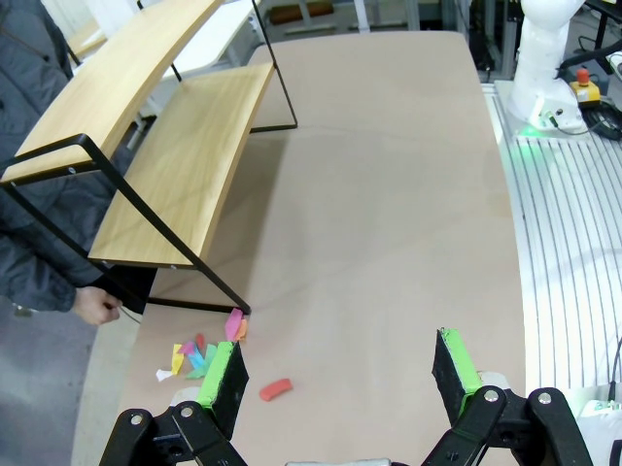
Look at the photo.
Which of these is closer to the viewer: the spot at <95, 335> or the scraps at <199, 354>?
Options: the spot at <95, 335> | the scraps at <199, 354>
Answer: the scraps at <199, 354>
Which of these is closer to the viewer: the spot at <54, 357> or the shelf at <175, 146>?
Options: the shelf at <175, 146> | the spot at <54, 357>
Answer: the shelf at <175, 146>
Which of these is closer to the viewer: the spot at <549, 399> or the spot at <358, 246>?
Options: the spot at <549, 399> | the spot at <358, 246>
Answer: the spot at <549, 399>
Quick one: depth of the spot at <387, 331>?
Options: 457 mm | 83 mm | 259 mm | 147 mm
Answer: 457 mm
Need depth of the spot at <376, 315> from the camera.
Options: 473 mm | 257 mm
Answer: 473 mm
